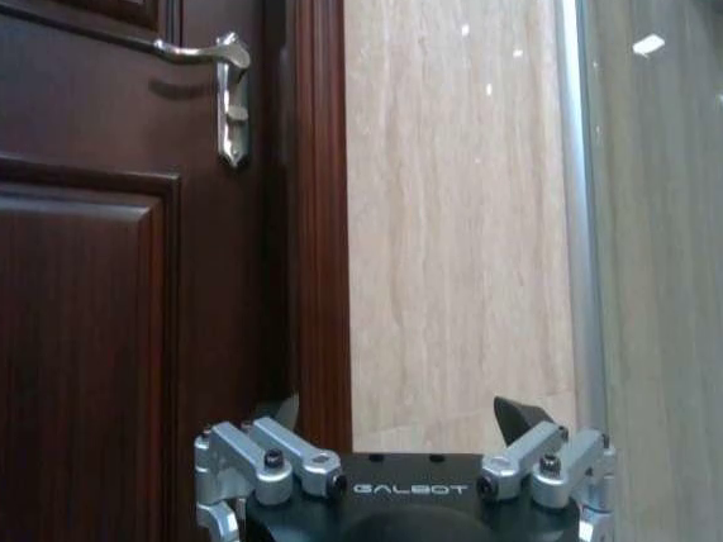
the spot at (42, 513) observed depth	47.8 centimeters
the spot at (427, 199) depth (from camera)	63.4 centimeters
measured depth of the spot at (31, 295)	48.5 centimeters
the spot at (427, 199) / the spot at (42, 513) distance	56.4 centimeters
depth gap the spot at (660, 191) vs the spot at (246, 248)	42.1 centimeters
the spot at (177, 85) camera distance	56.8 centimeters
